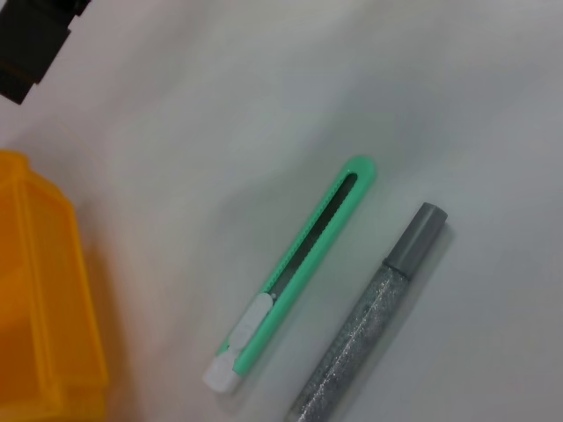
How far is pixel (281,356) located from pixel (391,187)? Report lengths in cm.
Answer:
9.4 cm
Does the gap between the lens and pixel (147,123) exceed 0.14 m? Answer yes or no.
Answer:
Yes
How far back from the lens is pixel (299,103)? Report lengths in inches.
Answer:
11.7 in
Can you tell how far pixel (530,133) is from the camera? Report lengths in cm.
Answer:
23.9 cm
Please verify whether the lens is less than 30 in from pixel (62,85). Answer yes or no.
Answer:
Yes
